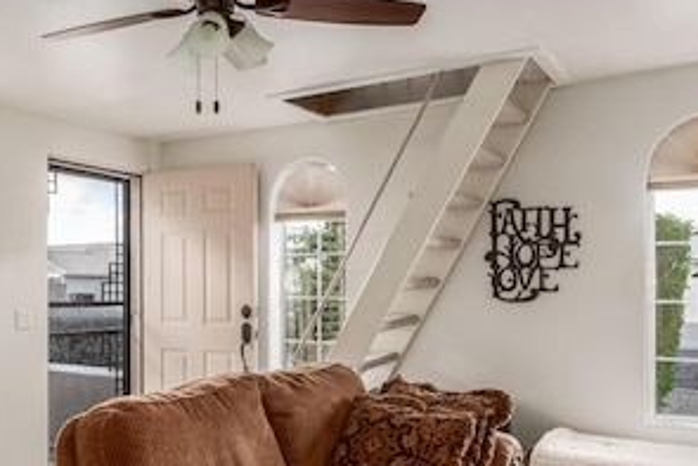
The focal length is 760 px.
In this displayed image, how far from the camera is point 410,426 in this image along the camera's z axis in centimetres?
276

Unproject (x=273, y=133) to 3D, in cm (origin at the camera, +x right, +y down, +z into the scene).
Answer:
(-54, -67, 518)

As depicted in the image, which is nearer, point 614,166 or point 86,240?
point 614,166

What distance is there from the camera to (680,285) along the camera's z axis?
13.5ft

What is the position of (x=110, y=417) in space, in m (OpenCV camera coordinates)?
(-0.70, 0.54, 2.10)

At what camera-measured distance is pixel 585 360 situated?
4.17m

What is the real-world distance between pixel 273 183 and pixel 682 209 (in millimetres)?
2441

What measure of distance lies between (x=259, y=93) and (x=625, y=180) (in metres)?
2.01

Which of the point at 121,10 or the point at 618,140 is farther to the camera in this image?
the point at 618,140

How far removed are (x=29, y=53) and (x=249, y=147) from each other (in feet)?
6.59

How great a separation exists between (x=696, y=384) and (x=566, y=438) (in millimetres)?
740

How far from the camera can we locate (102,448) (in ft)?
6.71

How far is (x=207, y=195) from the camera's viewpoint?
5.13 metres

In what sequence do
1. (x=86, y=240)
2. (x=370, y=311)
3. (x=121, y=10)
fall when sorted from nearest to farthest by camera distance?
(x=121, y=10) < (x=370, y=311) < (x=86, y=240)

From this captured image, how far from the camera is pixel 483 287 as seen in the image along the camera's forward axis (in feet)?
14.6

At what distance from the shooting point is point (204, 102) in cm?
437

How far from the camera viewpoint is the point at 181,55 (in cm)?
244

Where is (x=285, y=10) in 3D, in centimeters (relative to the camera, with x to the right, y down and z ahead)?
(-21, -68, 239)

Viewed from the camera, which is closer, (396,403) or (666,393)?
(396,403)

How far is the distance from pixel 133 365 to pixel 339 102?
7.82ft

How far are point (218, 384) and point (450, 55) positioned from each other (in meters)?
2.00

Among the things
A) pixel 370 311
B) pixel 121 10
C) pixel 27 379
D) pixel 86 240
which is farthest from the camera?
pixel 86 240

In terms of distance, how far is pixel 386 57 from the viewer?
12.3 ft
